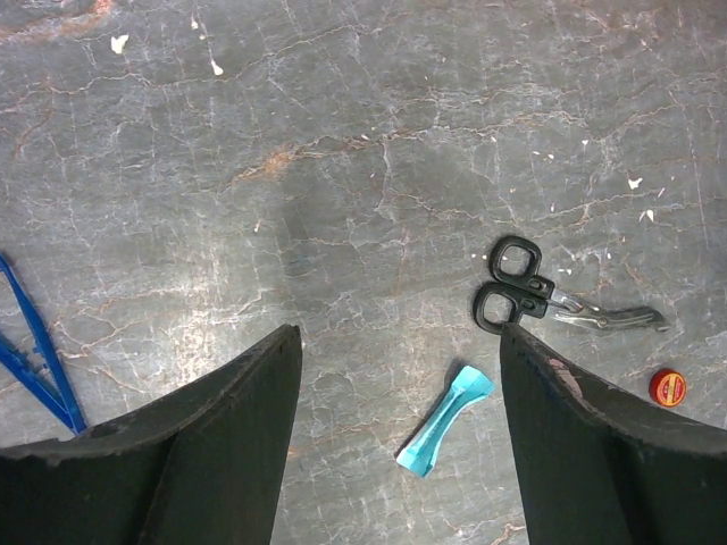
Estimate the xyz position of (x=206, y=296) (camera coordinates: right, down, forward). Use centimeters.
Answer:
(-8.5, 1.3, 27.6)

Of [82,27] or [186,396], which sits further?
[82,27]

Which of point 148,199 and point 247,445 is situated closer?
point 247,445

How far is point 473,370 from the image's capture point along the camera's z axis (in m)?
0.295

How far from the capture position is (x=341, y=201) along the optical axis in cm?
28.4

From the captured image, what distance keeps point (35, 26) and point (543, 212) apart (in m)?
0.291

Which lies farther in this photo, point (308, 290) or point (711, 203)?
point (711, 203)

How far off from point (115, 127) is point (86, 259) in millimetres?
69

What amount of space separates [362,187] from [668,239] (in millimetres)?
216

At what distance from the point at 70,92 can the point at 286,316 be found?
6.16 inches

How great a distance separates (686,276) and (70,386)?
1.277ft

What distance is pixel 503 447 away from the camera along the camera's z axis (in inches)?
12.36

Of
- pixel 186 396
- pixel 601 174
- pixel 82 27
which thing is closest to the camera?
pixel 186 396

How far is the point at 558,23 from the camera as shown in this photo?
11.63 inches

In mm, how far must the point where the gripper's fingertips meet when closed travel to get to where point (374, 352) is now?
148

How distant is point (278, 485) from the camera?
0.124m

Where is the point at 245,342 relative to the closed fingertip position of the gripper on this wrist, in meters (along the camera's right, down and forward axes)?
(-0.076, 0.020, 0.133)

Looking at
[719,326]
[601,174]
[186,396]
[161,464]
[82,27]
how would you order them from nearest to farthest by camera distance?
[161,464]
[186,396]
[82,27]
[601,174]
[719,326]

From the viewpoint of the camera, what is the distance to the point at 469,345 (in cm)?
30.4

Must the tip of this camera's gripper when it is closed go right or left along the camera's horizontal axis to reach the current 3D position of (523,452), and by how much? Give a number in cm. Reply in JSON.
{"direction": "right", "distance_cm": 2.8}

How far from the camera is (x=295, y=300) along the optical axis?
28.4 cm

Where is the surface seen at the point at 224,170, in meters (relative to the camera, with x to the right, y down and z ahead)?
(-0.074, -0.055, 0.272)

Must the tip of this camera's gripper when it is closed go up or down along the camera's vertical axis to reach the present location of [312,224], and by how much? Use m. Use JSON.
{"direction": "up", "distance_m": 0.046}

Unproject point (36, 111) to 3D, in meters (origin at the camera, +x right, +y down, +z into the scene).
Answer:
(-0.161, -0.080, 0.256)

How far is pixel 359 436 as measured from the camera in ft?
0.975

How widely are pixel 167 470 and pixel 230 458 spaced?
0.023 meters

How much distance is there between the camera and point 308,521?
0.297 metres
